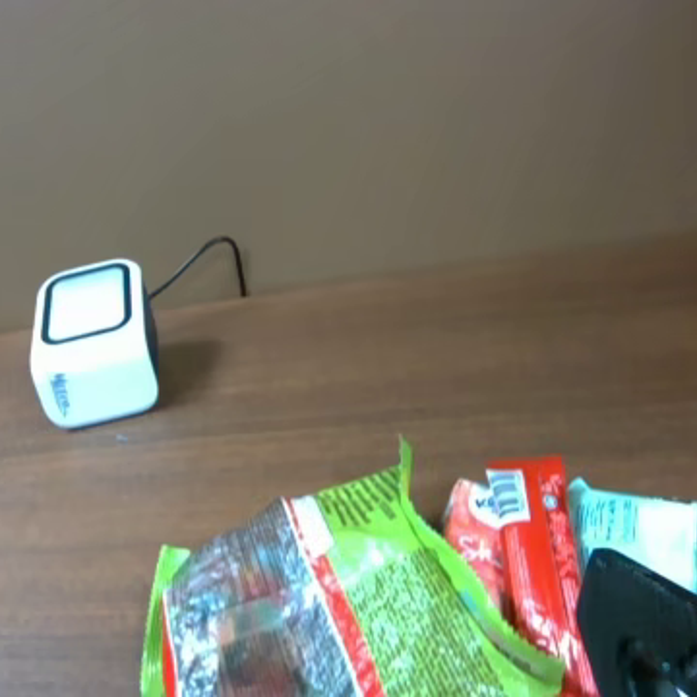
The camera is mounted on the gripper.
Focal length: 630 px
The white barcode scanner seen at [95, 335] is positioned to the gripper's left.
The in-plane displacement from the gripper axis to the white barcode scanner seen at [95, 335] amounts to 13.8cm left and 11.7cm down.
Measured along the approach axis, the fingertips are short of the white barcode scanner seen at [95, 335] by 35.8cm.
